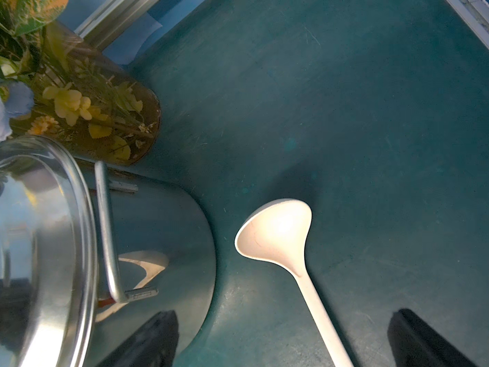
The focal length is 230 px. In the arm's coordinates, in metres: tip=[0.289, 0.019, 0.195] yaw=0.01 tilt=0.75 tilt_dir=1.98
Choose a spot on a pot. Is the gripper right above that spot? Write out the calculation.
Pot: pixel (39, 317)
Spot straight below the gripper: (334, 279)
Error right in the picture ≈ -0.183 m
Error up in the picture ≈ -0.014 m
Picture right, in the arm's axes = (cos(yaw), sin(yaw)) = (cos(0.01), sin(0.01)) = (1.000, 0.010)
Picture up, in the arm's axes = (-sin(yaw), cos(yaw)) = (-0.010, 1.000)
Move = error right × picture right + error up × picture up = -0.183 × (1.000, 0.010) + (-0.014) × (-0.010, 1.000) = (-0.183, -0.016) m
New position = tip + move = (0.289, 0.019) + (-0.183, -0.016) = (0.106, 0.003) m
Distance to move = √((-0.183)² + (-0.016)²) = 0.184 m
Lined up (within 0.02 m)? 0.184 ≥ 0.02, so no
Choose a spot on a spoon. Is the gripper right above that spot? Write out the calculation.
Spoon: pixel (270, 238)
Spot straight below the gripper: (334, 279)
Error right in the picture ≈ -0.064 m
Error up in the picture ≈ 0.043 m
Picture right, in the arm's axes = (cos(yaw), sin(yaw)) = (cos(0.01), sin(0.01)) = (1.000, 0.010)
Picture up, in the arm's axes = (-sin(yaw), cos(yaw)) = (-0.010, 1.000)
Move = error right × picture right + error up × picture up = -0.064 × (1.000, 0.010) + 0.043 × (-0.010, 1.000) = (-0.064, 0.042) m
New position = tip + move = (0.289, 0.019) + (-0.064, 0.042) = (0.225, 0.061) m
Distance to move = √((-0.064)² + 0.042²) = 0.077 m
Lined up (within 0.02 m)? 0.077 ≥ 0.02, so no
